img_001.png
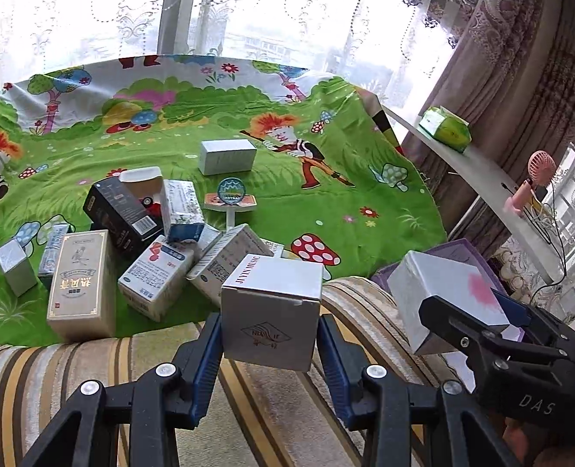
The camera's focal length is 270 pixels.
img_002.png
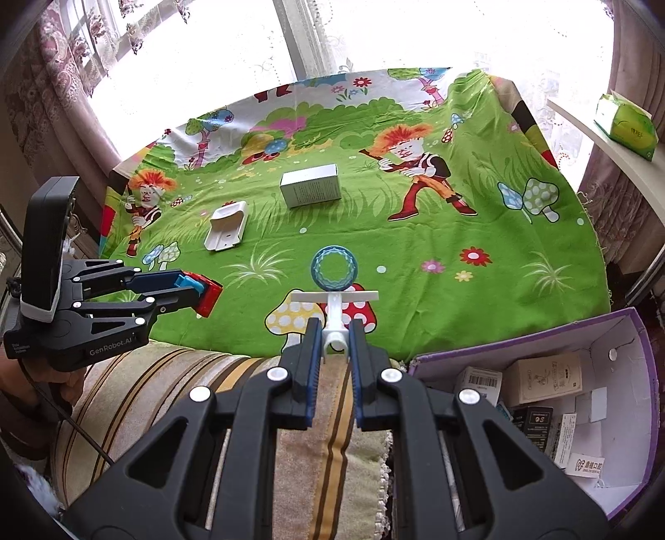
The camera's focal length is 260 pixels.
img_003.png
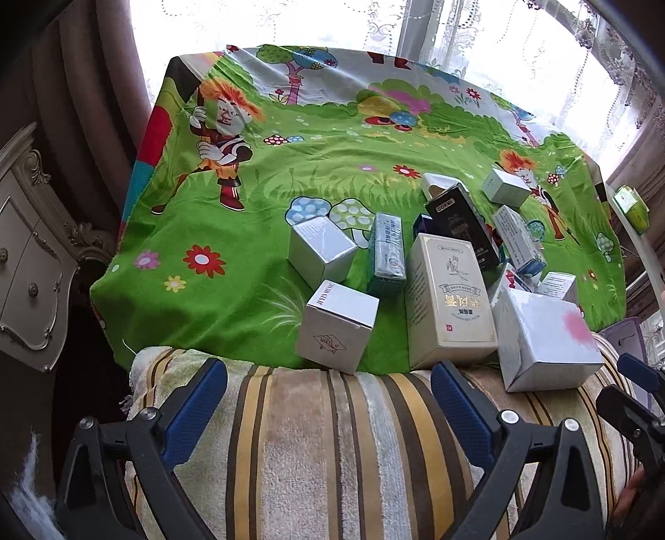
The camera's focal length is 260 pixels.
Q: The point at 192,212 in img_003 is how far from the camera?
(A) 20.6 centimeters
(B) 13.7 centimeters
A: (A) 20.6 centimeters
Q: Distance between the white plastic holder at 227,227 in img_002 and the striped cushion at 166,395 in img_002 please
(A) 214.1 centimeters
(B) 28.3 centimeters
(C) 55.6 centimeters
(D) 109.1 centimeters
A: (B) 28.3 centimeters
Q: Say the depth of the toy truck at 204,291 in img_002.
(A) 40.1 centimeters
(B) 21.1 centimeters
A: (B) 21.1 centimeters
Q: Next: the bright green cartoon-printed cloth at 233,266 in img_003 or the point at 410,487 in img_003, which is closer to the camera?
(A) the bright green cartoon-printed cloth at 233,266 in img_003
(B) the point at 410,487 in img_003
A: (B) the point at 410,487 in img_003
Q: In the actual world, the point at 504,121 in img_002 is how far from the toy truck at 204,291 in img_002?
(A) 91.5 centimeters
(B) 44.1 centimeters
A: (B) 44.1 centimeters
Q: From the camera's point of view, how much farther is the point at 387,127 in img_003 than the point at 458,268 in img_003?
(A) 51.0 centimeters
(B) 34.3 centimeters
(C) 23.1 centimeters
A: (C) 23.1 centimeters
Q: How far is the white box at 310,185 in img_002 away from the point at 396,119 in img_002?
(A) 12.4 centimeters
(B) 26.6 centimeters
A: (B) 26.6 centimeters
